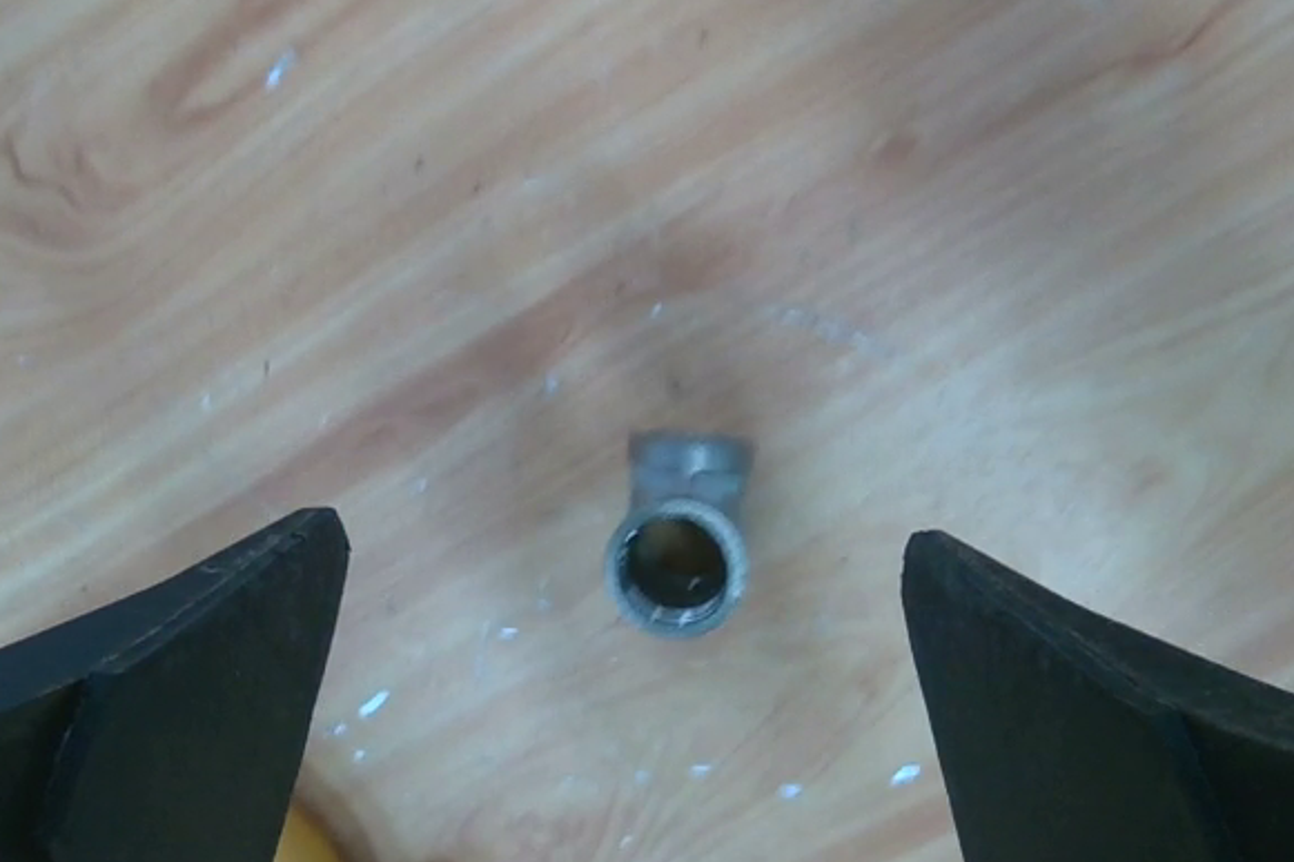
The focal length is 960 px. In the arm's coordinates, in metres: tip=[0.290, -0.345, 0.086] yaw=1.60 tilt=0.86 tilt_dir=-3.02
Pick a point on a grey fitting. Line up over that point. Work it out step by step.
Grey fitting: at (680, 549)
Where the gripper would land: (638, 522)
Error right in the picture ≈ 0.008 m
Error up in the picture ≈ -0.006 m
Picture right, in the arm's axes = (cos(yaw), sin(yaw)) = (cos(1.60), sin(1.60)) = (-0.029, 1.000)
Picture up, in the arm's axes = (-sin(yaw), cos(yaw)) = (-1.000, -0.029)
Move = error right × picture right + error up × picture up = 0.008 × (-0.029, 1.000) + (-0.006) × (-1.000, -0.029) = (0.006, 0.008) m
New position = tip + move = (0.290, -0.345) + (0.006, 0.008) = (0.296, -0.337) m
Length of the move = √(0.006² + 0.008²) = 0.010 m
Lined up to begin with (within 0.02 m)? 0.010 < 0.02, so yes
